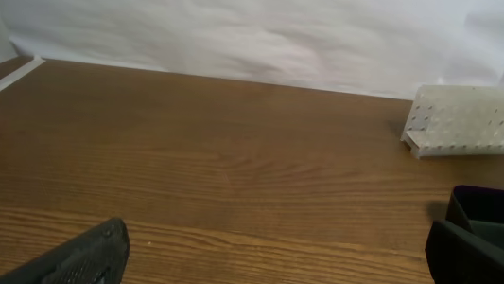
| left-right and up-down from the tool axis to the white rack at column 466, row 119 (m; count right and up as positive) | 0.25, -0.11 |
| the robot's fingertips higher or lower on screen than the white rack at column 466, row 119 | lower |
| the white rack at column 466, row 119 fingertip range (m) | 0.44 |
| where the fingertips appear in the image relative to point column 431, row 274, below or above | above |
